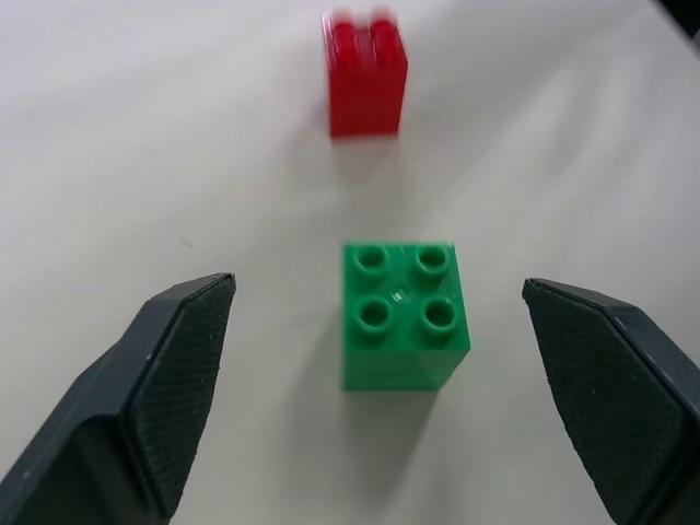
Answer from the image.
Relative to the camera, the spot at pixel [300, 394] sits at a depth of 5.5 inches.
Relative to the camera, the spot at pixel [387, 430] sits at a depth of 5.3 inches.
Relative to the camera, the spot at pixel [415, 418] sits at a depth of 5.4 inches.
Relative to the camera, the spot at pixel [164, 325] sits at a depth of 2.7 inches.
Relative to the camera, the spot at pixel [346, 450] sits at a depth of 5.2 inches.
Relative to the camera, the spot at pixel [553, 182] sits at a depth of 7.5 inches.
